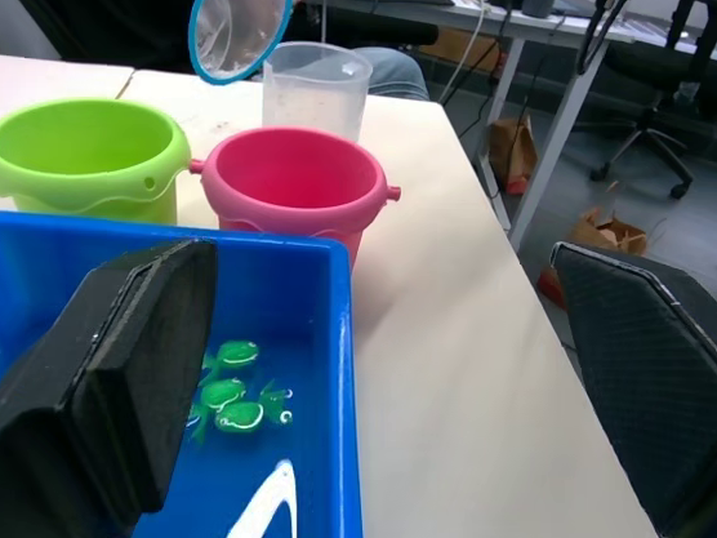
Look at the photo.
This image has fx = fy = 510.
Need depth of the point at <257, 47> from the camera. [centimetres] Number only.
30.8
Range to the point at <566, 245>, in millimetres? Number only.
95
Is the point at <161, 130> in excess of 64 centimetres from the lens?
no
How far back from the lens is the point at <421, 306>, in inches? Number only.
13.3
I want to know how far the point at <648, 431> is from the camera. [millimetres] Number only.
69
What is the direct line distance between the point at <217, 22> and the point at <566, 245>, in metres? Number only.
0.274
